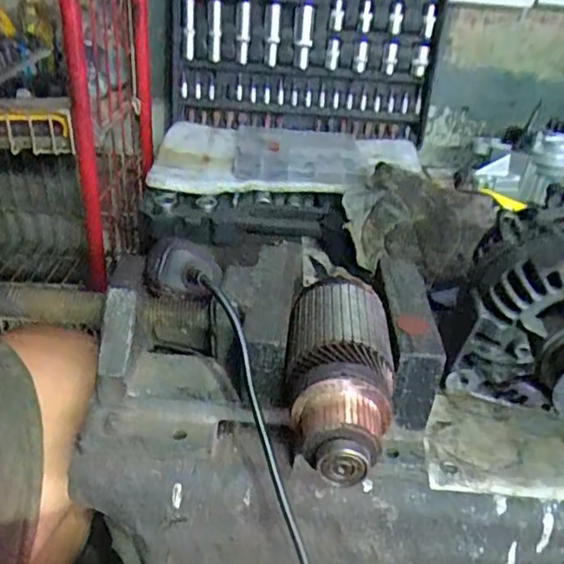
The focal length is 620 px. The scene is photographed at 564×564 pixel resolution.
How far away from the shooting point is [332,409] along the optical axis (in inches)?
14.37

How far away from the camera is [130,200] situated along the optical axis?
102.8 centimetres

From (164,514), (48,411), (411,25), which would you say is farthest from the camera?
(411,25)

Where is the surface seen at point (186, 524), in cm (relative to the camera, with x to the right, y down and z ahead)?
(-6.9, 17.7, 43.4)

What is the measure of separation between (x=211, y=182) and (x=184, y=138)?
6.69 inches

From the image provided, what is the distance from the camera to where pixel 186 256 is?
427mm

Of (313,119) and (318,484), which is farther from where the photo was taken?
(313,119)

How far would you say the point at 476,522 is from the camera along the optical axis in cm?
43.9

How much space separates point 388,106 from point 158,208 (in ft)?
1.308

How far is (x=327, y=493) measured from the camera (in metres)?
0.436

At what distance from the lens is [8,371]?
1.604ft

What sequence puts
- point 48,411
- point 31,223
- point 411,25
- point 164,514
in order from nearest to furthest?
point 164,514 → point 48,411 → point 411,25 → point 31,223

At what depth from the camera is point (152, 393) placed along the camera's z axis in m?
0.448

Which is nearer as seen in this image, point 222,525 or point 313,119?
point 222,525

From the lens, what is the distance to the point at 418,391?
433mm

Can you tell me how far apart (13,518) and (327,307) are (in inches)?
11.38

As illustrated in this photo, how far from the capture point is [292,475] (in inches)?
17.23

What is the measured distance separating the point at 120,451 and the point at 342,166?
0.485 meters

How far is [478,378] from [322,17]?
0.563m

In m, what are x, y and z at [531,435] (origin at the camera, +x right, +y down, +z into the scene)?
(0.202, 0.125, 0.499)

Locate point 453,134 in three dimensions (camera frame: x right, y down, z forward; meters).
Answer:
(0.271, -0.231, 1.005)

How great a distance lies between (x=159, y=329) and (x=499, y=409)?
29.2 centimetres

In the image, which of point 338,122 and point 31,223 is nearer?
point 338,122
